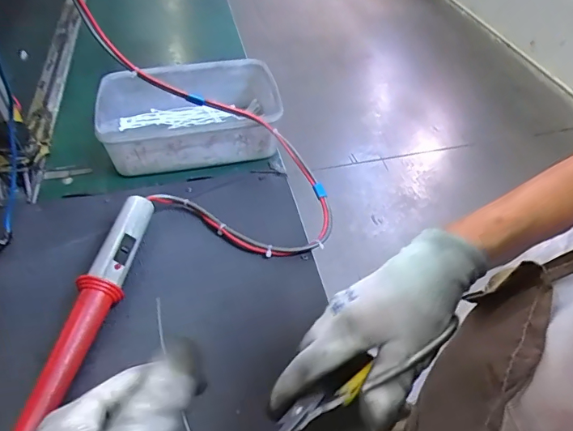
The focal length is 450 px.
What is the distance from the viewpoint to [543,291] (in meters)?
0.192

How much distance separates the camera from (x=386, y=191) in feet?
5.359

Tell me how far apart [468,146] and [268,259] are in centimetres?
161.4

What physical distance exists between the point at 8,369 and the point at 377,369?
0.318 meters

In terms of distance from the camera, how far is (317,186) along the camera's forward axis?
0.519m

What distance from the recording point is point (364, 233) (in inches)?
57.71

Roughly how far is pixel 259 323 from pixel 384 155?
1505 mm

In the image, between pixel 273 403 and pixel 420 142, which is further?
pixel 420 142

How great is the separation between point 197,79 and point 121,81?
10.5 cm

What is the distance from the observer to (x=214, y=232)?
0.495 m

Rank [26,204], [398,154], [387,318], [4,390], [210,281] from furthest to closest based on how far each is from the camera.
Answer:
[398,154], [26,204], [210,281], [4,390], [387,318]

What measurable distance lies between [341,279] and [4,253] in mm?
1009

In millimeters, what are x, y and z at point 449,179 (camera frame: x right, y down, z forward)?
(607, -134, 1679)

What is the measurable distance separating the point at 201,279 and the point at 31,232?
0.651ft

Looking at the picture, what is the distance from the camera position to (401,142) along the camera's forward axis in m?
1.908

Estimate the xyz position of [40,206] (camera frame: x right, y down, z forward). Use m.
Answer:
(-0.286, -0.011, 0.525)

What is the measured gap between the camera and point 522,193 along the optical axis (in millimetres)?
344

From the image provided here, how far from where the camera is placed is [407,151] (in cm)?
185.7

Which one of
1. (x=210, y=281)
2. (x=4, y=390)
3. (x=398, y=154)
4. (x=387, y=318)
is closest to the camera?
(x=387, y=318)

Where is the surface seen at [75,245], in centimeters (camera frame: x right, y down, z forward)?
(-22.7, 3.2, 48.6)

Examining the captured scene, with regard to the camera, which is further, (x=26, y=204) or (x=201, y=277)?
(x=26, y=204)

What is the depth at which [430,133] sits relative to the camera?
1.952 metres

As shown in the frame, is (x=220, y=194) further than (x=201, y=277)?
Yes
